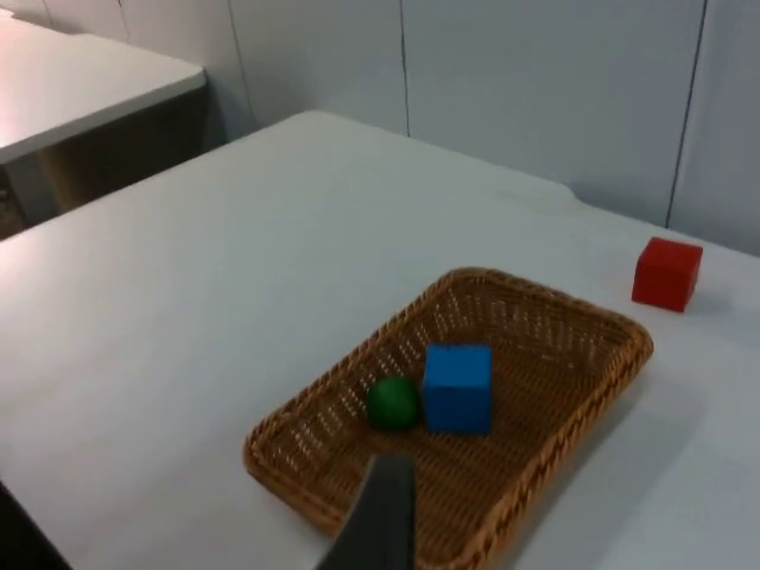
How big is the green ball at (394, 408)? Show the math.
Physical span ≈ 4.2 cm
Edge pixels: (394, 377), (394, 430)
Apparent span = 430 - 377 = 53 px
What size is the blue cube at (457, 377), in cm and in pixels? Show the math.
Physical span ≈ 6.8 cm
Edge pixels: (457, 346), (457, 432)
Apparent span = 432 - 346 = 86 px
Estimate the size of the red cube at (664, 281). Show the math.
Physical span ≈ 6.4 cm
Edge pixels: (659, 306), (673, 241)
Apparent span = √((673 - 659)² + (306 - 241)²) = 66 px
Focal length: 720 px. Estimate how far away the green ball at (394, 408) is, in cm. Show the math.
Depth = focal length × physical span / apparent span = 720 × 4.2 / 53 = 57.1 cm
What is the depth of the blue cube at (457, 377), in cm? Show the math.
Depth = focal length × physical span / apparent span = 720 × 6.8 / 86 = 56.9 cm
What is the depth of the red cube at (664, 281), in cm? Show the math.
Depth = focal length × physical span / apparent span = 720 × 6.4 / 66 = 69.8 cm
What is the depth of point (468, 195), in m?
0.922
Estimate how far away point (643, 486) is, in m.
0.536
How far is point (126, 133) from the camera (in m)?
1.652
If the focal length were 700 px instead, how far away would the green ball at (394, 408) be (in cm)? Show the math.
Depth = focal length × physical span / apparent span = 700 × 4.2 / 53 = 55.5 cm
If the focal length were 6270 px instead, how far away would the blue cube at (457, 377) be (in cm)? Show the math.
Depth = focal length × physical span / apparent span = 6270 × 6.8 / 86 = 495.8 cm
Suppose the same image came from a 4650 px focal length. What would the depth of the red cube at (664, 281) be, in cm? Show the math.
Depth = focal length × physical span / apparent span = 4650 × 6.4 / 66 = 450.9 cm
